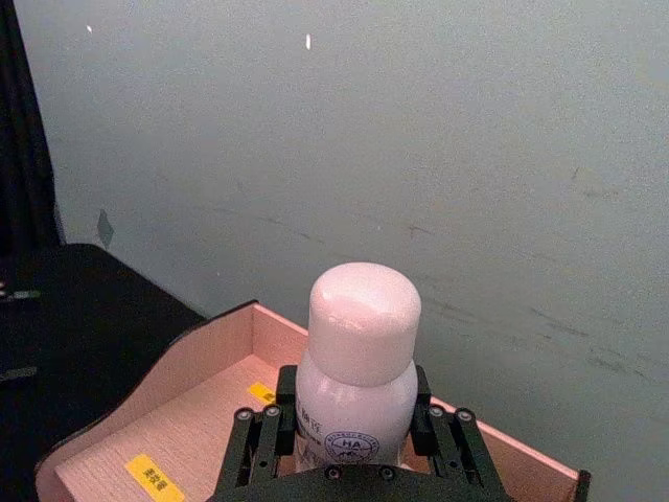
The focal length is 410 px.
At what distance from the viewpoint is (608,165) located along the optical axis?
25.0 cm

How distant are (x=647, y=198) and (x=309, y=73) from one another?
27.8 centimetres

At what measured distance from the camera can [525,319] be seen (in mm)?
308

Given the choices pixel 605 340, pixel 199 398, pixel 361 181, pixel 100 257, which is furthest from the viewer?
pixel 100 257

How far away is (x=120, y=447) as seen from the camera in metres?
0.284

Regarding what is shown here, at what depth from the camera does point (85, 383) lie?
0.452 m

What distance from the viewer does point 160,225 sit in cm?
62.0

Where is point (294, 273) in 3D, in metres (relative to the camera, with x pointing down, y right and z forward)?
(0.025, -0.042, 0.459)

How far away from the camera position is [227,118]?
1.514 feet

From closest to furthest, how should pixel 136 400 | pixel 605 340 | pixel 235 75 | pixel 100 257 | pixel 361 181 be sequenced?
pixel 605 340 < pixel 136 400 < pixel 361 181 < pixel 235 75 < pixel 100 257

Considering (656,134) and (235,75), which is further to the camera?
(235,75)

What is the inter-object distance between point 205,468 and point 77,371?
283 millimetres

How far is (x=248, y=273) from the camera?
51.2 cm

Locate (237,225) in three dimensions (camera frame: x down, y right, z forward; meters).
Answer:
(-0.031, -0.114, 0.500)

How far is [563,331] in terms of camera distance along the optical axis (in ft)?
0.962

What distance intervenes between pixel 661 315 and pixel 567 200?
0.296ft

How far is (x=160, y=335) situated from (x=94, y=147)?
367 millimetres

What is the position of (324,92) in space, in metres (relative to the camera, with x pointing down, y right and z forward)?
(-0.143, -0.007, 0.369)

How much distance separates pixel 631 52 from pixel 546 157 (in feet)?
0.229

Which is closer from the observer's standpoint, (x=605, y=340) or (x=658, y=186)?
(x=658, y=186)

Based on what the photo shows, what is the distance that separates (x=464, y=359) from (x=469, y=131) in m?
0.187

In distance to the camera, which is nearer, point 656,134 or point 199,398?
point 656,134

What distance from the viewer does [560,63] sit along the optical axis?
0.251 meters
